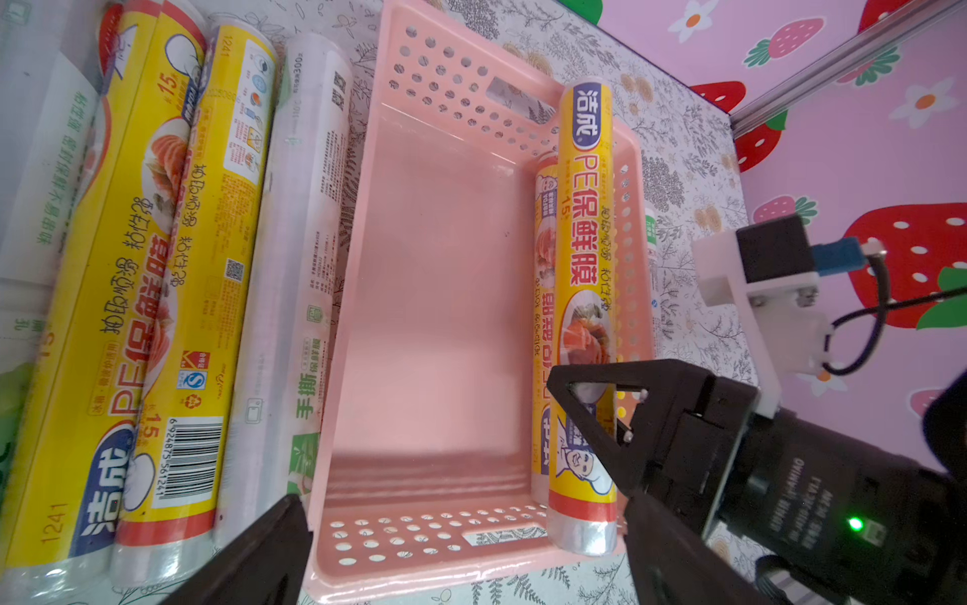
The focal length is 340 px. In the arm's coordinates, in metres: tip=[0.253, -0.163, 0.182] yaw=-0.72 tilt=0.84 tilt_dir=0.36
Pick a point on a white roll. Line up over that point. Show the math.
White roll: at (280, 381)
Going straight down, the gripper lands at: (362, 445)
Gap right in the image ≈ -0.054 m
Gap up in the image ≈ 0.038 m
Image right, in the arm's axes = (cos(yaw), sin(yaw)) = (cos(-0.72), sin(-0.72)) = (0.752, -0.659)
Image up, in the arm's axes = (-sin(yaw), cos(yaw)) = (0.659, 0.752)
Move = gap right × image right + gap up × image up = -0.054 × (0.752, -0.659) + 0.038 × (0.659, 0.752) = (-0.016, 0.064) m
Target = tip + move = (0.253, -0.163) + (-0.016, 0.064) = (0.237, -0.099) m
Length of the move = √((-0.016)² + 0.064²) = 0.066 m
Lined up to begin with (within 0.02 m)? 0.066 ≥ 0.02, so no
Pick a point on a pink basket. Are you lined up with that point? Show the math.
Pink basket: at (431, 518)
Going straight down, the gripper lands at: (362, 445)
Gap right in the image ≈ 0.045 m
Gap up in the image ≈ -0.043 m
Image right, in the arm's axes = (cos(yaw), sin(yaw)) = (cos(-0.72), sin(-0.72)) = (0.752, -0.659)
Image up, in the arm's axes = (-sin(yaw), cos(yaw)) = (0.659, 0.752)
Move = gap right × image right + gap up × image up = 0.045 × (0.752, -0.659) + (-0.043) × (0.659, 0.752) = (0.006, -0.062) m
Target = tip + move = (0.253, -0.163) + (0.006, -0.062) = (0.259, -0.225) m
Length of the move = √(0.006² + (-0.062)²) = 0.062 m
Lined up (within 0.02 m)? 0.062 ≥ 0.02, so no
